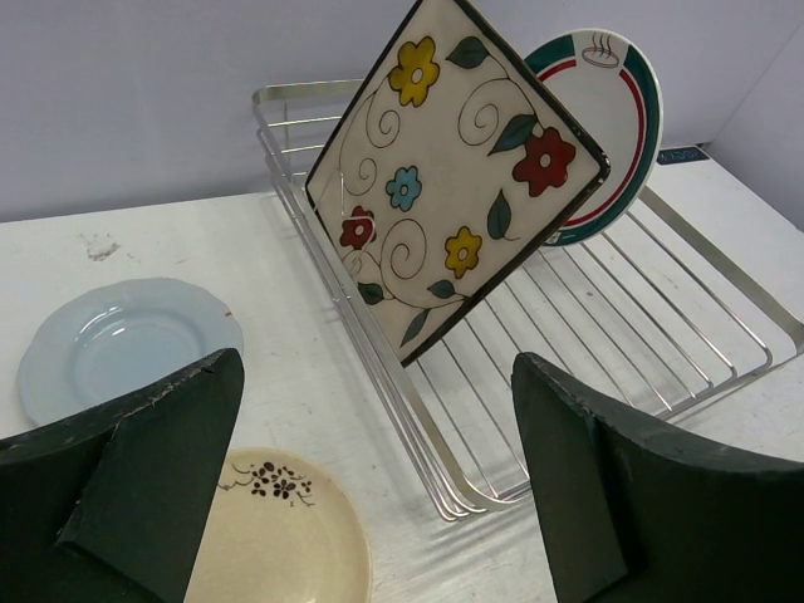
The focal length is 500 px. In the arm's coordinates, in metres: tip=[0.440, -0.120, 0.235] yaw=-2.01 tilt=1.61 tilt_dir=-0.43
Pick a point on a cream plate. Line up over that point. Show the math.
Cream plate: at (283, 540)
Where the gripper would land: (324, 558)
Offset right in the picture ≈ -0.027 m
Offset up in the picture ≈ 0.010 m
Picture right, in the arm's axes = (cos(yaw), sin(yaw)) = (cos(-2.01), sin(-2.01)) = (-0.425, -0.905)
Picture up, in the arm's axes = (-sin(yaw), cos(yaw)) = (0.905, -0.425)
Move = offset right × picture right + offset up × picture up = -0.027 × (-0.425, -0.905) + 0.010 × (0.905, -0.425) = (0.021, 0.020) m
New position = tip + move = (0.440, -0.120) + (0.021, 0.020) = (0.461, -0.100) m
Length of the move = √(0.021² + 0.020²) = 0.029 m
Lined up to begin with (within 0.02 m)? 0.029 ≥ 0.02, so no
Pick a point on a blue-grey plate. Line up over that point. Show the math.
Blue-grey plate: at (127, 333)
Where the gripper would land: (324, 558)
Offset right in the picture ≈ -0.168 m
Offset up in the picture ≈ 0.149 m
Picture right, in the arm's axes = (cos(yaw), sin(yaw)) = (cos(-2.01), sin(-2.01)) = (-0.425, -0.905)
Picture up, in the arm's axes = (-sin(yaw), cos(yaw)) = (0.905, -0.425)
Move = offset right × picture right + offset up × picture up = -0.168 × (-0.425, -0.905) + 0.149 × (0.905, -0.425) = (0.206, 0.089) m
New position = tip + move = (0.440, -0.120) + (0.206, 0.089) = (0.646, -0.031) m
Length of the move = √(0.206² + 0.089²) = 0.224 m
Lined up to begin with (within 0.02 m)? 0.224 ≥ 0.02, so no
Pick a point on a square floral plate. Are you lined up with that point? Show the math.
Square floral plate: at (454, 163)
Where the gripper would land: (324, 558)
Offset right in the picture ≈ 0.058 m
Offset up in the picture ≈ 0.218 m
Picture right, in the arm's axes = (cos(yaw), sin(yaw)) = (cos(-2.01), sin(-2.01)) = (-0.425, -0.905)
Picture up, in the arm's axes = (-sin(yaw), cos(yaw)) = (0.905, -0.425)
Move = offset right × picture right + offset up × picture up = 0.058 × (-0.425, -0.905) + 0.218 × (0.905, -0.425) = (0.173, -0.145) m
New position = tip + move = (0.440, -0.120) + (0.173, -0.145) = (0.613, -0.265) m
Length of the move = √(0.173² + (-0.145)²) = 0.226 m
Lined up (within 0.02 m)? 0.226 ≥ 0.02, so no
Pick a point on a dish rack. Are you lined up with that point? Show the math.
Dish rack: at (641, 308)
Where the gripper would land: (324, 558)
Offset right in the picture ≈ 0.301 m
Offset up in the picture ≈ 0.253 m
Picture right, in the arm's axes = (cos(yaw), sin(yaw)) = (cos(-2.01), sin(-2.01)) = (-0.425, -0.905)
Picture up, in the arm's axes = (-sin(yaw), cos(yaw)) = (0.905, -0.425)
Move = offset right × picture right + offset up × picture up = 0.301 × (-0.425, -0.905) + 0.253 × (0.905, -0.425) = (0.101, -0.380) m
New position = tip + move = (0.440, -0.120) + (0.101, -0.380) = (0.541, -0.500) m
Length of the move = √(0.101² + (-0.380)²) = 0.393 m
Lined up (within 0.02 m)? 0.393 ≥ 0.02, so no
